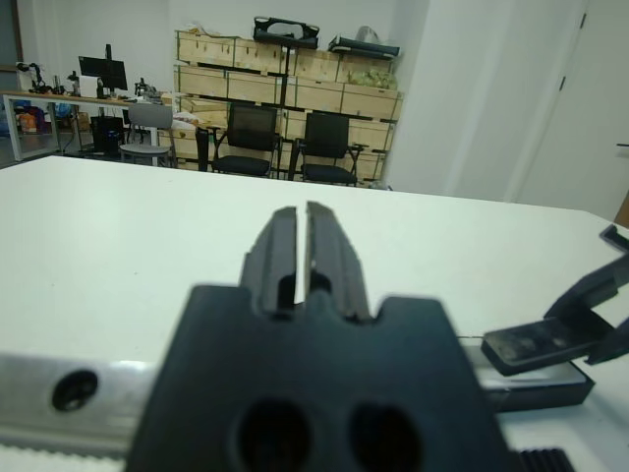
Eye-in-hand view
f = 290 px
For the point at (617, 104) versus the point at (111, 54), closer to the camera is the point at (617, 104).
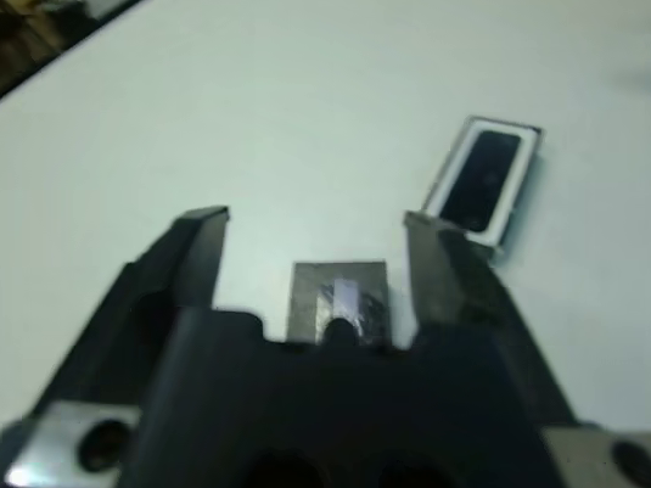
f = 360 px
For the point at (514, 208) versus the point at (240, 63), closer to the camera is the point at (514, 208).
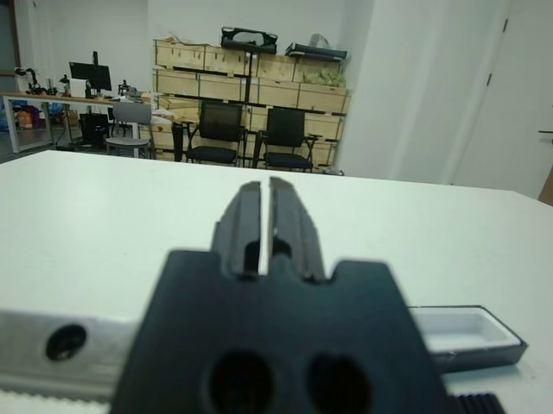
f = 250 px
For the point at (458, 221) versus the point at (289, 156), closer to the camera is the point at (458, 221).
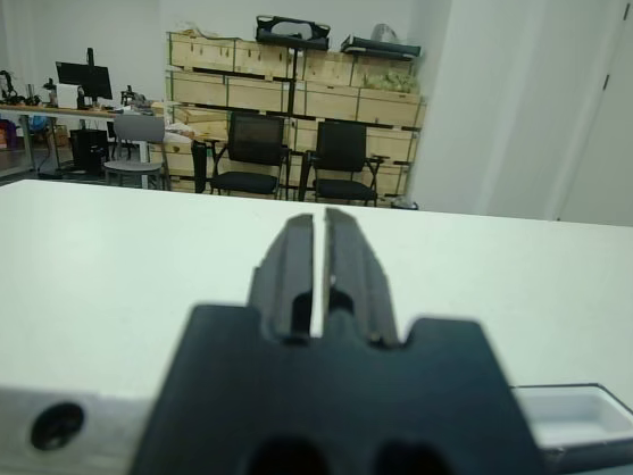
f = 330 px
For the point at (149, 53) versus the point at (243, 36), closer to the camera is the point at (243, 36).
